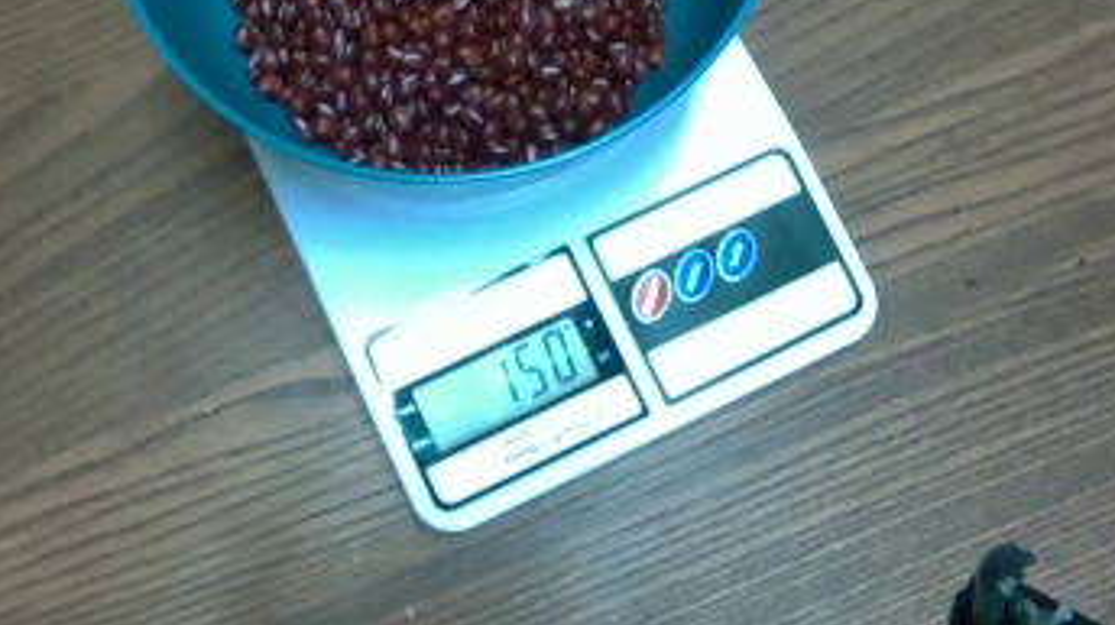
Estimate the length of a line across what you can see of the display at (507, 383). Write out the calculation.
Actual span ≈ 5.2 cm
Edge pixels: (428, 423), (585, 345)
Apparent span = √((585 - 428)² + (423 - 345)²) = 175 px
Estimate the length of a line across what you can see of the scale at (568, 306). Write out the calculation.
Actual span ≈ 15.2 cm
Edge pixels: (342, 347), (799, 139)
Apparent span = √((799 - 342)² + (347 - 139)²) = 502 px
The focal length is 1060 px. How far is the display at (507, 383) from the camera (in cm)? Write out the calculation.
Distance = focal length × actual span / apparent span = 1060 × 5.2 / 175 = 31.5 cm
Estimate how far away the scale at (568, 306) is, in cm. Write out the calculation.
Distance = focal length × actual span / apparent span = 1060 × 15.2 / 502 = 32.1 cm
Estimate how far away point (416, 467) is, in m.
0.308
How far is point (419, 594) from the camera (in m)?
0.314
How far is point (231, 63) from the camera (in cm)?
29.7
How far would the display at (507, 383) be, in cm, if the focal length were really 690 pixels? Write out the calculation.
Distance = focal length × actual span / apparent span = 690 × 5.2 / 175 = 20.5 cm
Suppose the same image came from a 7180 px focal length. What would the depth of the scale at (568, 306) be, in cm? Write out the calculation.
Distance = focal length × actual span / apparent span = 7180 × 15.2 / 502 = 217.4 cm
